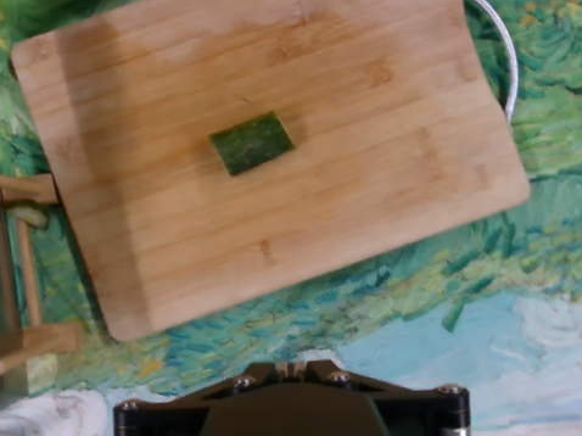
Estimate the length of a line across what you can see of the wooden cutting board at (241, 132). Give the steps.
Real size ≈ 32.9 cm
Endpoints: (61, 196), (474, 52)
Apparent size = √((474 − 61)² + (196 − 52)²) = 437 px
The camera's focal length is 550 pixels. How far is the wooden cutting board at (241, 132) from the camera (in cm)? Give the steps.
Depth = focal length × real size ÷ apparent size = 550 × 32.9 ÷ 437 = 41.4 cm
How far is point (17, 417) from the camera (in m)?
0.432
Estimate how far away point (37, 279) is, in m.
0.429
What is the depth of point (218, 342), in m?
0.435
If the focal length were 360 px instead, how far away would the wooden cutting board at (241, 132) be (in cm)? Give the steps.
Depth = focal length × real size ÷ apparent size = 360 × 32.9 ÷ 437 = 27.1 cm
